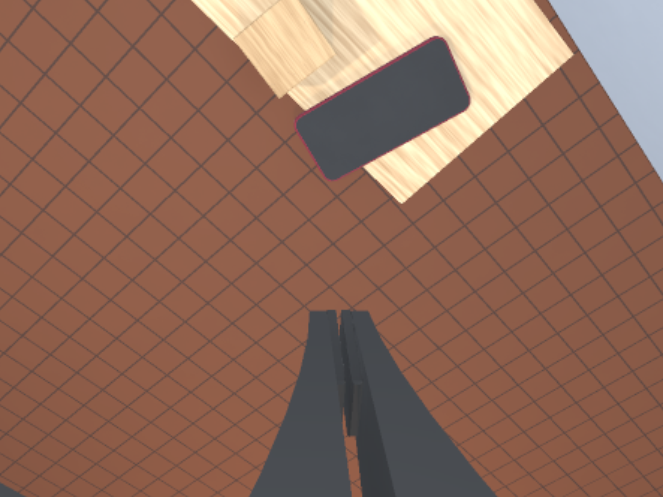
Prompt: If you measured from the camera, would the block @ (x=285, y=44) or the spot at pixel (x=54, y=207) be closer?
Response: block @ (x=285, y=44)

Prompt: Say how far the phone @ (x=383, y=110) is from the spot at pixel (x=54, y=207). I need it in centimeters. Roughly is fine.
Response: 35

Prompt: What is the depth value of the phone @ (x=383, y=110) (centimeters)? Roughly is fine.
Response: 41

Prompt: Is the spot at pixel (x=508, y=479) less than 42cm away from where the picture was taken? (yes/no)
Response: no

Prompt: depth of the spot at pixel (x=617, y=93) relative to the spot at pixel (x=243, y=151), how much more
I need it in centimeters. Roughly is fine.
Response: 79

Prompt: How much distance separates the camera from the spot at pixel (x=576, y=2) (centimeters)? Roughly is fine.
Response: 104

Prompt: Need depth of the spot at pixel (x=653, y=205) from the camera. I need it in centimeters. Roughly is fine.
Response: 49

